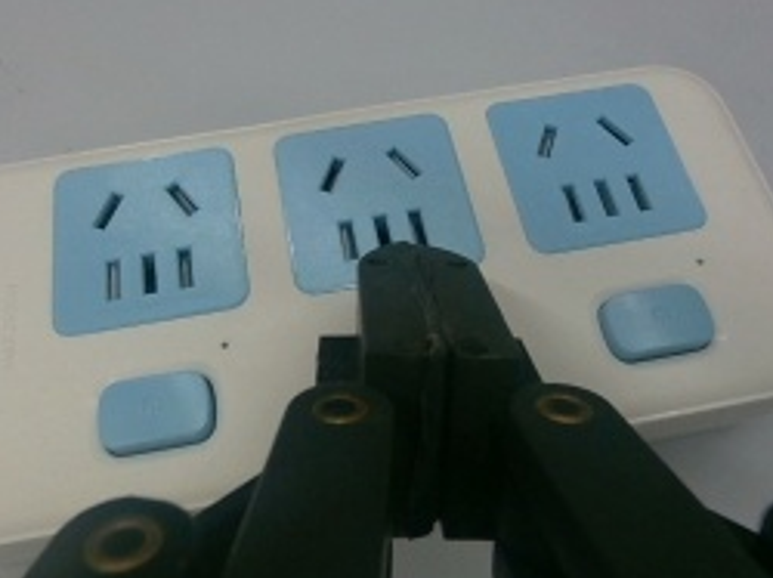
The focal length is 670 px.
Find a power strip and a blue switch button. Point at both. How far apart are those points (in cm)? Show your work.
Power strip: pixel (112, 285), depth ≈ 11.8 cm
Blue switch button: pixel (653, 319), depth ≈ 11.1 cm
Offset across the image ≈ 9.2 cm
Depth offset = 11.8 - 11.1 = 0.7 cm
Distance = sqrt(offset across the image^2 + depth offset^2) = sqrt(9.2^2 + 0.7^2) = 9.2 cm
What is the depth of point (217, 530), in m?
0.065
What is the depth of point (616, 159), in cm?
12.7
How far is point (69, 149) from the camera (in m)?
0.168
